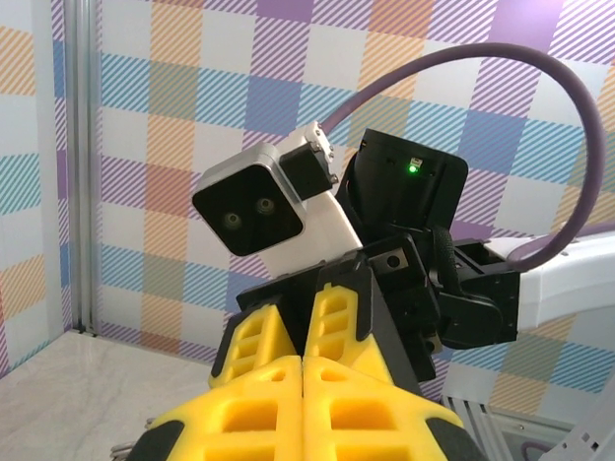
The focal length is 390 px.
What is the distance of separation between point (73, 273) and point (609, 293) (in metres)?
0.825

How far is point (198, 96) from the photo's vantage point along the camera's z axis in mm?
653

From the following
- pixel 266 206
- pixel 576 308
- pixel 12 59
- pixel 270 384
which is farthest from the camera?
pixel 12 59

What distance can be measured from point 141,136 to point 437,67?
1.676 ft

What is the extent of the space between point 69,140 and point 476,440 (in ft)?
2.837

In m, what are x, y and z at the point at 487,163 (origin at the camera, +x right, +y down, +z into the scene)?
(0.287, -0.108, 0.620)

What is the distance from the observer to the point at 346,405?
71 mm

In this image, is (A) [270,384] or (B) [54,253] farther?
(B) [54,253]

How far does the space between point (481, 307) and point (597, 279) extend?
0.348ft

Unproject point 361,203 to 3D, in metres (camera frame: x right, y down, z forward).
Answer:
(0.034, -0.017, 0.247)

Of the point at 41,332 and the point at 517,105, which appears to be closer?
the point at 517,105

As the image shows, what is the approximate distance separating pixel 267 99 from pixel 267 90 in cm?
1.6

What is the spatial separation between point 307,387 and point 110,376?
0.692 meters

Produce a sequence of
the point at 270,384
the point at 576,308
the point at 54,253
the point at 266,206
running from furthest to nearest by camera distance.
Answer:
1. the point at 54,253
2. the point at 576,308
3. the point at 266,206
4. the point at 270,384

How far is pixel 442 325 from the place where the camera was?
0.254 meters

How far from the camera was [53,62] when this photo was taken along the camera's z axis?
0.612 m

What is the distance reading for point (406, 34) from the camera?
22.97 inches

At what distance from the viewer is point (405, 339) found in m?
0.182

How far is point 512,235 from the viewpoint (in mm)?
645

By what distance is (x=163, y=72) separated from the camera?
25.56 inches

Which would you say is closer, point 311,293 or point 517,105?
point 311,293

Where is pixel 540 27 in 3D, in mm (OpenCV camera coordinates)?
(335, -293, 558)

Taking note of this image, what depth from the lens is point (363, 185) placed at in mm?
245
